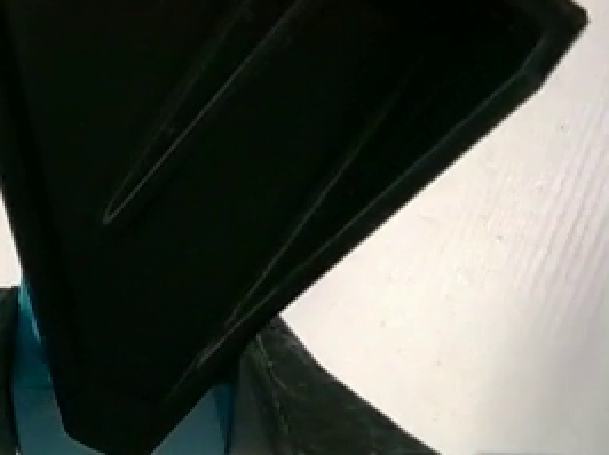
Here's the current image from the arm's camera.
(1) Point (481,334) vs point (175,133), which is nearer the lens?
Solution: Point (175,133)
(2) I need to know: is point (557,83) over 18 centimeters from the camera? Reply YES or NO.
Solution: YES
(3) How far does the camera sit from point (397,21)? Roughly is fine.
Solution: 10 centimeters
